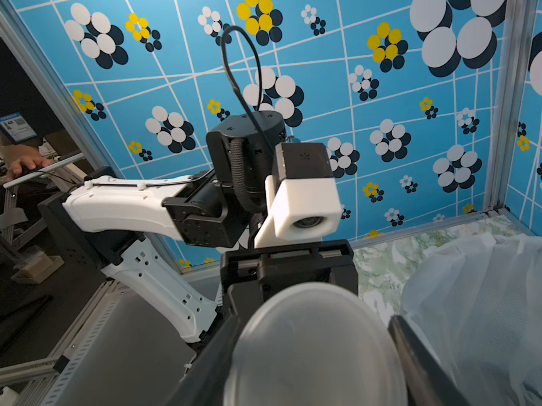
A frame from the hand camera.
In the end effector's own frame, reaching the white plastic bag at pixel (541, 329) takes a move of 30.6cm right, 22.6cm down and 16.5cm forward.
